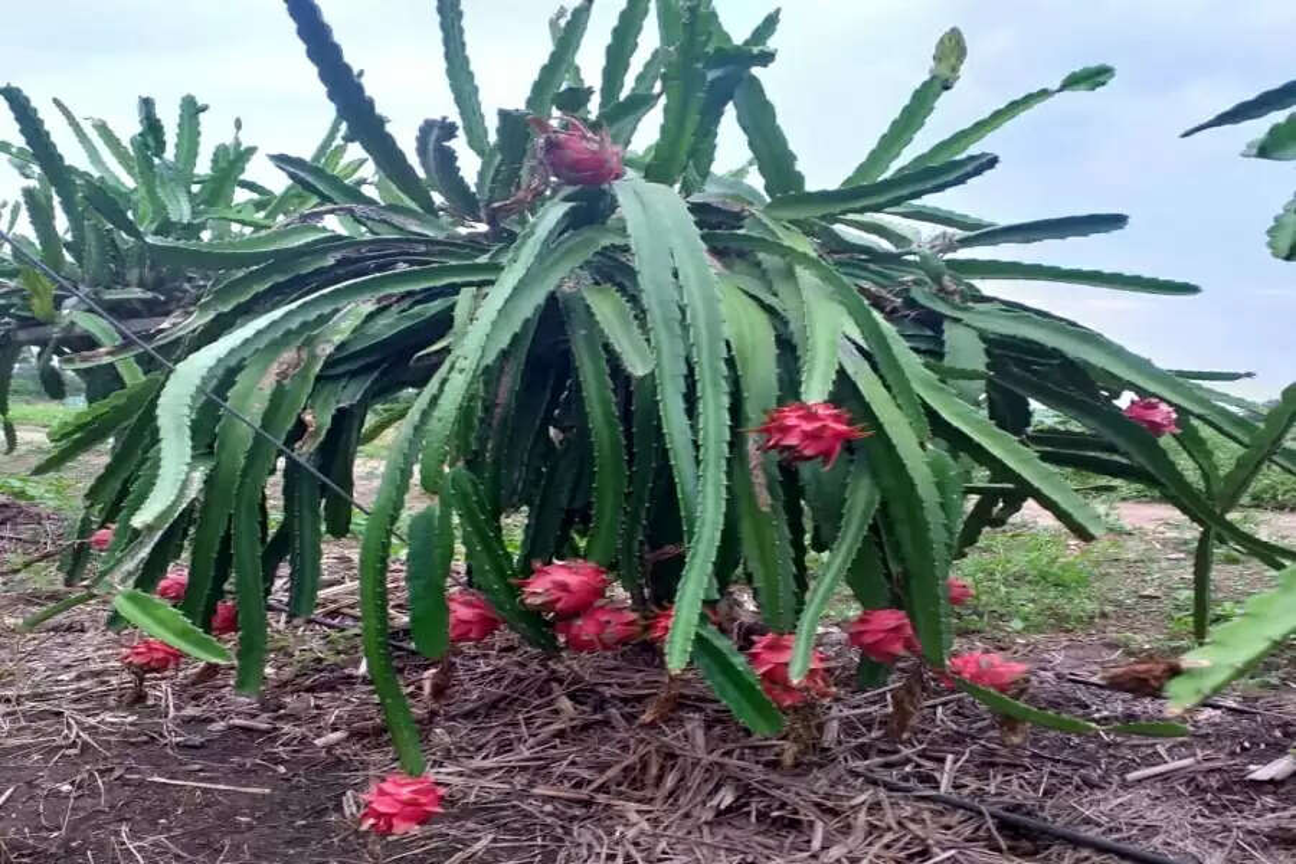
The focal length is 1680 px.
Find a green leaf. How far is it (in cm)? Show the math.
Location: (709, 382)
Endpoints: (666, 187), (683, 667)
Apparent size = √((683 − 666)² + (667 − 187)²) = 480 px
Physical size ≈ 54.3 cm
Distance = focal length × physical size ÷ apparent size = 1680 × 54.3 ÷ 480 = 190.1 cm
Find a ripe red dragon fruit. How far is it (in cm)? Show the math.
Location: (808, 431)
Endpoints: (756, 431), (867, 434)
Apparent size = √((867 − 756)² + (434 − 431)²) = 111 px
Physical size ≈ 12.1 cm
Distance = focal length × physical size ÷ apparent size = 1680 × 12.1 ÷ 111 = 183.1 cm
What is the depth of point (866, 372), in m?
1.982
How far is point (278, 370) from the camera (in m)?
2.148
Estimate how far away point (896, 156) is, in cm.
249.2
